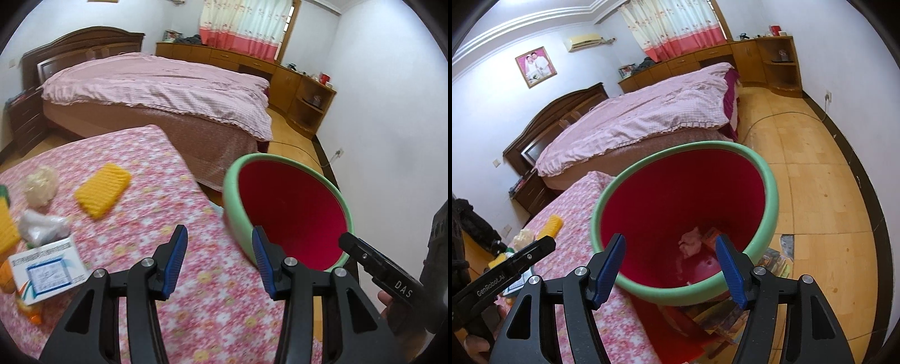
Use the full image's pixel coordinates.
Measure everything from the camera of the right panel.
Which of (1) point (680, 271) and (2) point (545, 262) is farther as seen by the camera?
(1) point (680, 271)

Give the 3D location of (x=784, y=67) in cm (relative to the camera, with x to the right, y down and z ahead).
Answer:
(138.9, -153.0, 136.5)

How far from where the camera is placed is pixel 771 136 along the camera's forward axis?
1.164 meters

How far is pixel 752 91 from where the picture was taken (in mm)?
1994

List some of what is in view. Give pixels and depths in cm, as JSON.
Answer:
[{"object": "bin", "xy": [770, 179], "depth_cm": 16.4}]

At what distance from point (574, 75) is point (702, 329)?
131.28 inches

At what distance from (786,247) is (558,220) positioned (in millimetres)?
806

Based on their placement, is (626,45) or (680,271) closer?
(680,271)

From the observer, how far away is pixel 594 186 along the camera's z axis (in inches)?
14.67

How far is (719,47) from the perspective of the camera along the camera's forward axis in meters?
1.907

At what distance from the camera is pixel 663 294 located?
13.4 cm

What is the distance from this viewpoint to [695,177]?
1.022ft

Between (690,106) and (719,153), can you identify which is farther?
(690,106)

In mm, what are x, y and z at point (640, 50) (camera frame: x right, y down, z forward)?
(-623, -2794, 2535)

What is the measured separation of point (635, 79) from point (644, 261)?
3.448 meters

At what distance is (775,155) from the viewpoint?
1005mm

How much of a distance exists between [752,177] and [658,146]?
57.8cm

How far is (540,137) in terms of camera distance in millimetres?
1693
